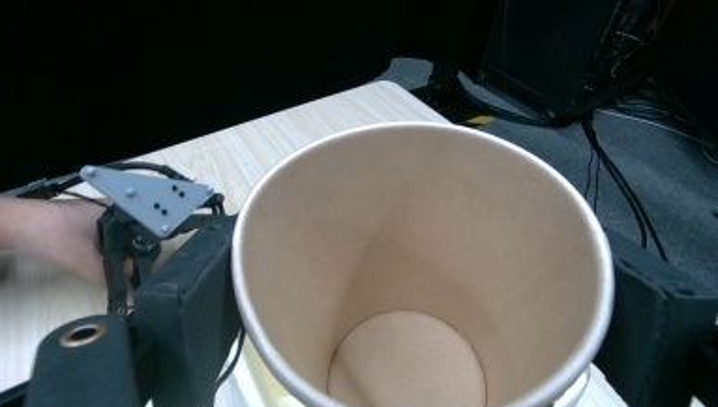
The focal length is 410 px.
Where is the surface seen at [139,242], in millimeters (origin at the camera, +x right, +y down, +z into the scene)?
(-183, 33, 340)

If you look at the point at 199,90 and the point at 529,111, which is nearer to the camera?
the point at 199,90

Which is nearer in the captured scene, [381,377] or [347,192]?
[347,192]

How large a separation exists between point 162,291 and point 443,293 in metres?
0.100

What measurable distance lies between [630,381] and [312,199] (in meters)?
0.070

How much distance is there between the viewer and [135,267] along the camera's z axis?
1.116ft

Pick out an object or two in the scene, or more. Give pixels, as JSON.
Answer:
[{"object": "cup", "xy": [422, 274]}]

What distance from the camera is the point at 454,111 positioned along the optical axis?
5.828 feet

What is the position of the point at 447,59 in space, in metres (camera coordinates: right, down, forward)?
(0.342, -0.559, 1.579)

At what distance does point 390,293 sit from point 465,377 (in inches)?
1.55

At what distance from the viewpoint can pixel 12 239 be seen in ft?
1.120

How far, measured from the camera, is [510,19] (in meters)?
1.757

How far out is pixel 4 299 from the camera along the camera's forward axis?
0.392m

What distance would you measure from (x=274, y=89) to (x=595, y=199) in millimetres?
1258

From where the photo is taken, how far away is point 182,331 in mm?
62

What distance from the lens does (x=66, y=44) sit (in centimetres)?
55.7

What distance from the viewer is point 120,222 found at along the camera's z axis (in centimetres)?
32.3

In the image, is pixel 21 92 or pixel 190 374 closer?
pixel 190 374
